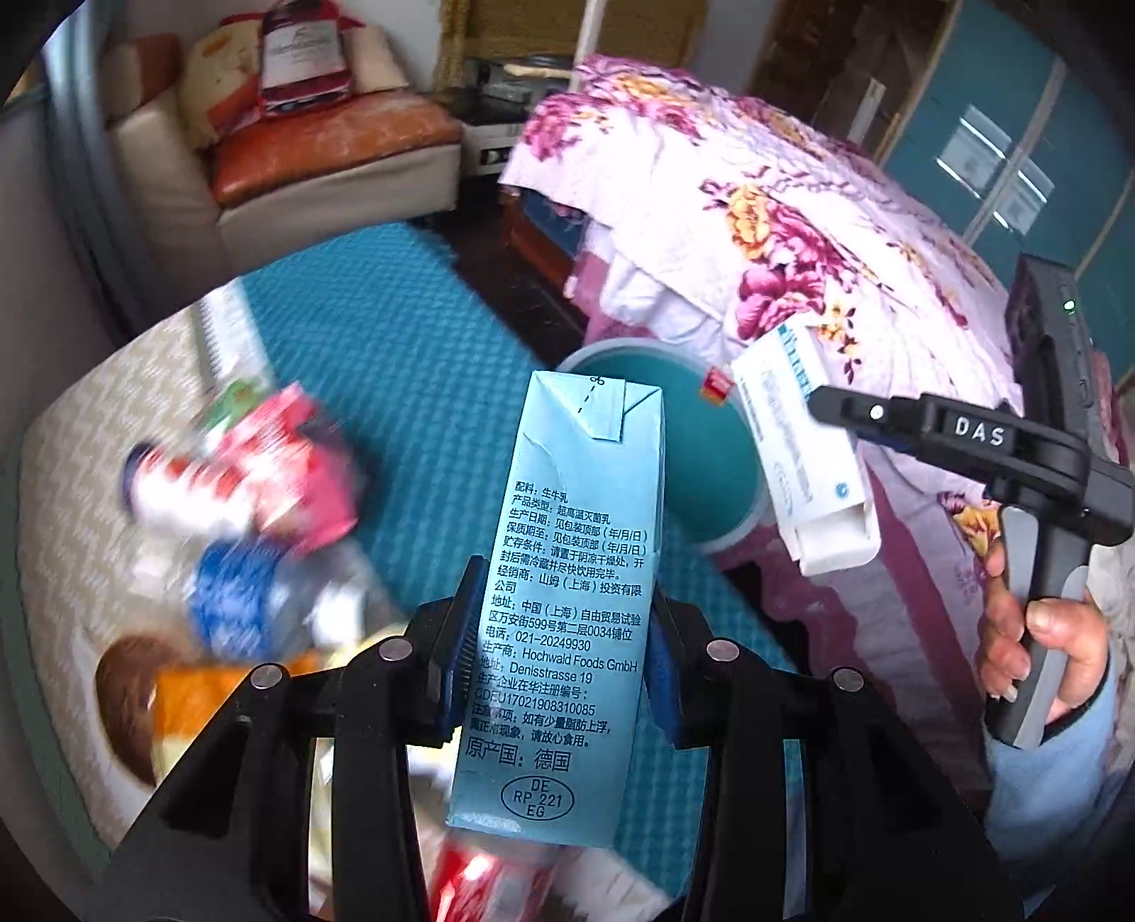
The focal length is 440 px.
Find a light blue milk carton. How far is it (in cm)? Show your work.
Position in the image: (565, 615)
Endpoints: (485, 595), (648, 621)
Size in the image = √((648 − 485)² + (621 − 595)²) = 165 px
Physical size ≈ 3.8 cm
Distance from the camera = focal length × physical size / size in the image = 440 × 3.8 / 165 = 10.1 cm
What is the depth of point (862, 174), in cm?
91.8
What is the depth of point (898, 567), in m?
0.416
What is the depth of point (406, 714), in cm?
6.5
